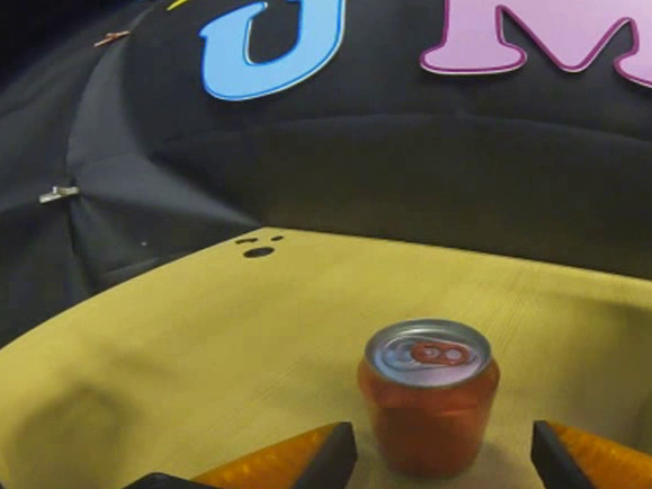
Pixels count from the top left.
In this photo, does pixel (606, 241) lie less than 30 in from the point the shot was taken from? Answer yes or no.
Yes.

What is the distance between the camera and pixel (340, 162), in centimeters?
It's roughly 56.7 cm from the lens.

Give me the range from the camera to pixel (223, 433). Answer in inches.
The camera is 9.1 in from pixel (223, 433).

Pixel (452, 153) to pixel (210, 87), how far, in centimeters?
I'd say 44.5 cm.

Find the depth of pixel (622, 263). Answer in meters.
0.381 m from the camera.

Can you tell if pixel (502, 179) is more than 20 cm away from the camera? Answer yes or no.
Yes.

